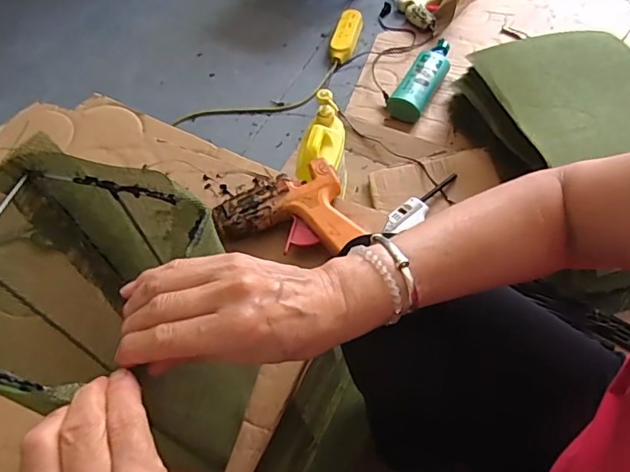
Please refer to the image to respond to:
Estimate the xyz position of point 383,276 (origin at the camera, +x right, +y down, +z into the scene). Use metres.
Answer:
(0.046, 0.027, 0.332)

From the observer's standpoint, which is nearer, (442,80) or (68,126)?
(68,126)

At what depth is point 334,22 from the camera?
4.650ft

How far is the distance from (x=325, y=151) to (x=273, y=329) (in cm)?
65.9

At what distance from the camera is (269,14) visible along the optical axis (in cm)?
145.4

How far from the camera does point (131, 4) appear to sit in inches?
60.63

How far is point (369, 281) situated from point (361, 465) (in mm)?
515

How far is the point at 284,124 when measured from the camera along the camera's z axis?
1207 millimetres

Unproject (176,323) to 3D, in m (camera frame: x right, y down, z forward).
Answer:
(-0.073, 0.047, 0.275)

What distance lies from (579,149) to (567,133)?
0.146ft

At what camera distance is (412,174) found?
105.7 cm

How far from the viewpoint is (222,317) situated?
0.889 ft

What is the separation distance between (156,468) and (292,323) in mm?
100

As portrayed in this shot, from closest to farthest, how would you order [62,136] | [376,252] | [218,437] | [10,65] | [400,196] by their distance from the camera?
1. [376,252]
2. [218,437]
3. [62,136]
4. [400,196]
5. [10,65]

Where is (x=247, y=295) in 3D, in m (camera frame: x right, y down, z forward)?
(-0.036, 0.032, 0.273)

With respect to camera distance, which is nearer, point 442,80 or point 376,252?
point 376,252

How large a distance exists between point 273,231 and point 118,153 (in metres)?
0.261

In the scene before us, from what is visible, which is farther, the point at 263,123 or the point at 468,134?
the point at 263,123

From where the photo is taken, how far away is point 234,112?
1.252 m

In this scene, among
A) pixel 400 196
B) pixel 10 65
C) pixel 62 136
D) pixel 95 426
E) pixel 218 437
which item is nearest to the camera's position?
pixel 95 426

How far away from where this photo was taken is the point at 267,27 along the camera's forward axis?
1.421 m

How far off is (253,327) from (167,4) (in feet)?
4.954

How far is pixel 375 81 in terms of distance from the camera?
1.241 metres
